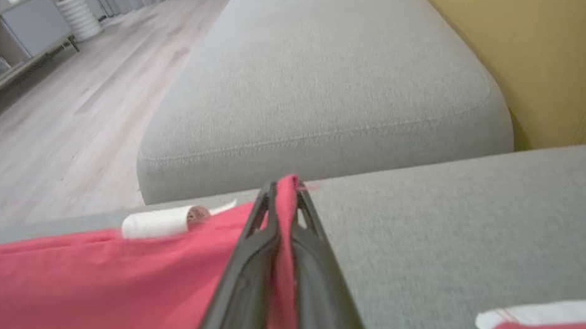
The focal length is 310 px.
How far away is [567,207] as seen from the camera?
22.0 centimetres

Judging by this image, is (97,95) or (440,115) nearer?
(440,115)

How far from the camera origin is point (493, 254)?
200mm

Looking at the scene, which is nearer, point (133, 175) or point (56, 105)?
point (133, 175)

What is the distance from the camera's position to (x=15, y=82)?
7.542 ft

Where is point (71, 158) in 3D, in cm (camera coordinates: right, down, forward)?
(-89.2, -2.4, 118.4)

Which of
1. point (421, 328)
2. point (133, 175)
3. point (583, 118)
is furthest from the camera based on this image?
point (133, 175)

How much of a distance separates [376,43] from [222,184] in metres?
0.324

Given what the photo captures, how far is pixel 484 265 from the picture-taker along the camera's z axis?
19.5 centimetres

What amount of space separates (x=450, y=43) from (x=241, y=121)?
33.4 centimetres

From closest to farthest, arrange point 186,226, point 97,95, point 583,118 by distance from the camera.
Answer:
1. point 186,226
2. point 583,118
3. point 97,95

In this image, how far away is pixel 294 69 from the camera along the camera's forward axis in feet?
1.560

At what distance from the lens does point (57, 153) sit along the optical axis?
124.7 centimetres

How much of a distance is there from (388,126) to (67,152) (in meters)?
1.365

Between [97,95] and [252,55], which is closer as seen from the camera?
[252,55]

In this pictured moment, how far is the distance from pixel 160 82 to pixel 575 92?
5.220ft

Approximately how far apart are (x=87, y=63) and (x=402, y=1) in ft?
7.733

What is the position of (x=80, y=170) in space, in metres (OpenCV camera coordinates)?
(-0.798, 0.022, 1.106)

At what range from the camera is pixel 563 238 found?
201mm

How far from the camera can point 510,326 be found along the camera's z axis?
0.142 m

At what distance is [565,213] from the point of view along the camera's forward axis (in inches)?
8.51

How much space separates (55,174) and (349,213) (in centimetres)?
130.5

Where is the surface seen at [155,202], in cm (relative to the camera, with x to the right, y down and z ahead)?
(-21.6, 5.9, 47.0)
